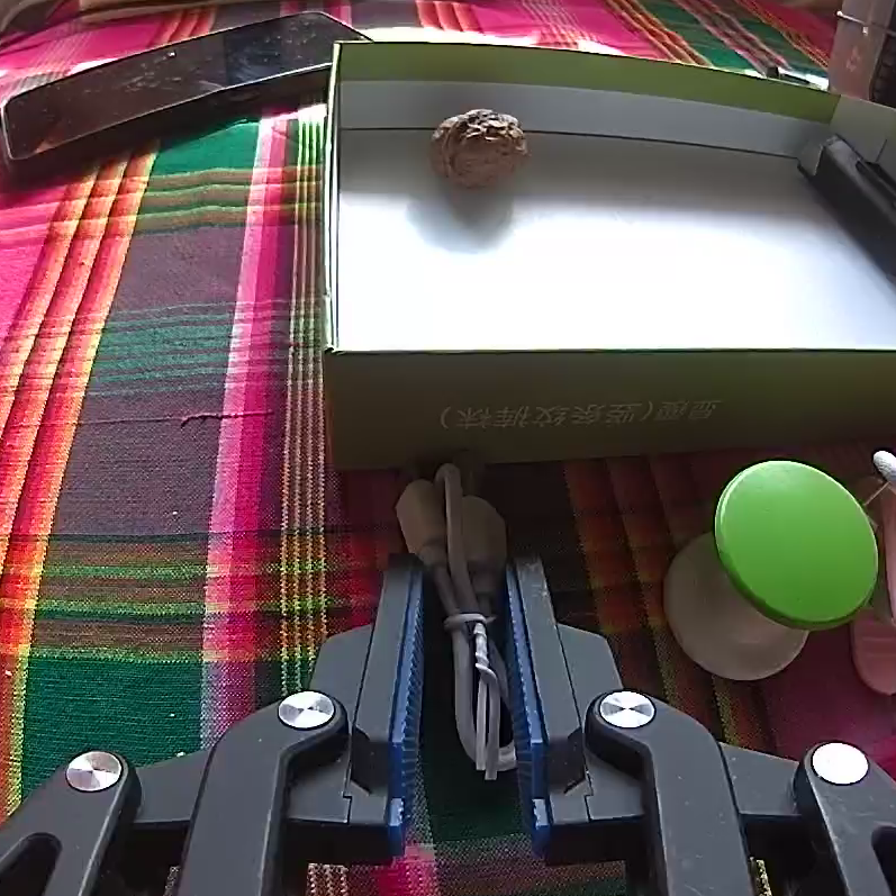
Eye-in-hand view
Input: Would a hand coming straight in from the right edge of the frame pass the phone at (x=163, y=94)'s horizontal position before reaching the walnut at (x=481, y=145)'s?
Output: no
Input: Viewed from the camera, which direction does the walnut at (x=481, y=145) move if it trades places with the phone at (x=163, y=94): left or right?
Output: left
